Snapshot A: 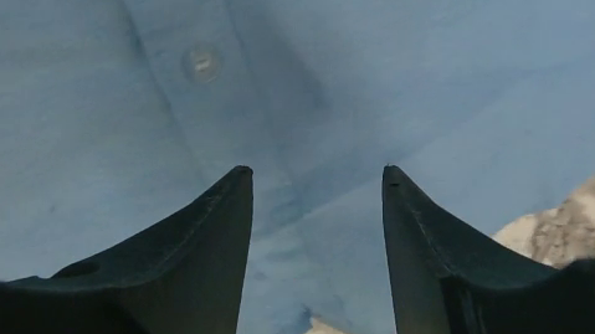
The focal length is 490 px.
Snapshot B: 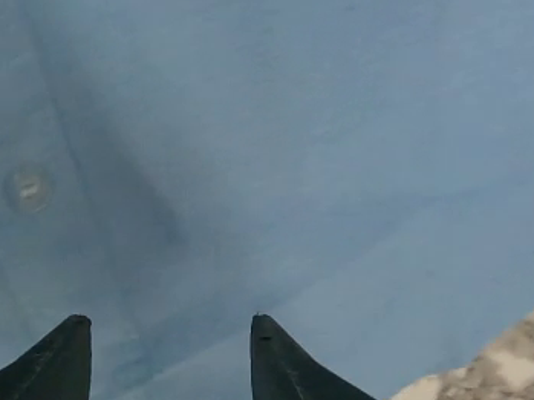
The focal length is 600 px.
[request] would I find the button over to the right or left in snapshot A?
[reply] Left.
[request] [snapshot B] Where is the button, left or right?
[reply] Left.
